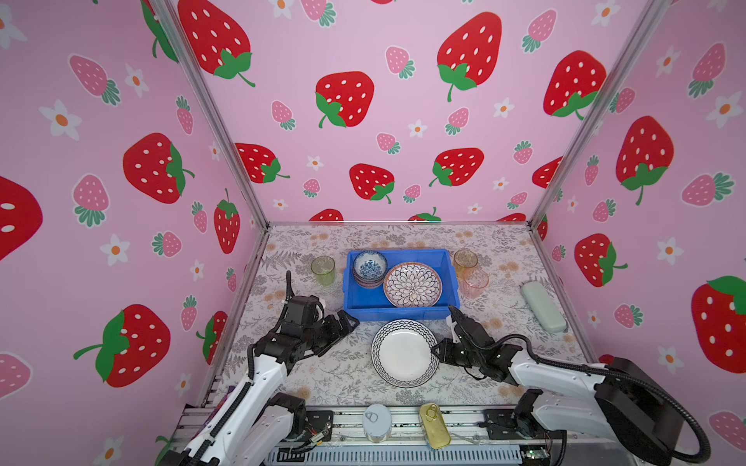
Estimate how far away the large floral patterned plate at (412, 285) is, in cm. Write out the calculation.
Edge pixels: (382, 285), (442, 285)
Actual span ≈ 21.1 cm
Span in pixels = 442 - 382 = 60 px
Focal length ≈ 280 px
Depth = focal length × actual span / span in pixels = 280 × 21.1 / 60 = 98.5 cm
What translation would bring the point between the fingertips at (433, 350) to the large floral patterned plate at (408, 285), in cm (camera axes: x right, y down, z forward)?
-6.2, -18.0, 15.6
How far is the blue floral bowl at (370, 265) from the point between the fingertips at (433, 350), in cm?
35.0
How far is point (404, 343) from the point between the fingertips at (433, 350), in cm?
8.9
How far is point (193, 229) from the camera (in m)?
0.832
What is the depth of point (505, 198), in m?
1.182
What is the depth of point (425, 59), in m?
0.806
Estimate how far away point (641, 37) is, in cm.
73.3
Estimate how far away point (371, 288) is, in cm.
97.2
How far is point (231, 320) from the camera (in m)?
1.004
